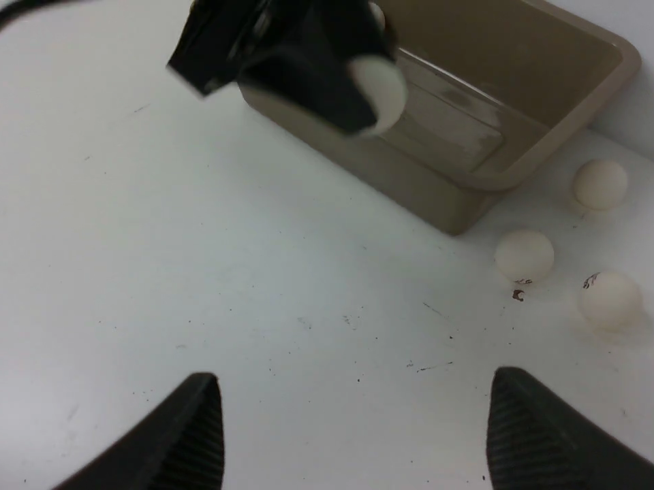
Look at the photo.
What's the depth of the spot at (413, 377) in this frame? approx. 0.403 m
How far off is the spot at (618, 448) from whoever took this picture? approx. 0.084 m
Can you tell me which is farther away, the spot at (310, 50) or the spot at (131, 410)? the spot at (131, 410)
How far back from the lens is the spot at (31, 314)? approx. 0.423 m
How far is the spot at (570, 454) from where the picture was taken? approx. 0.082 m
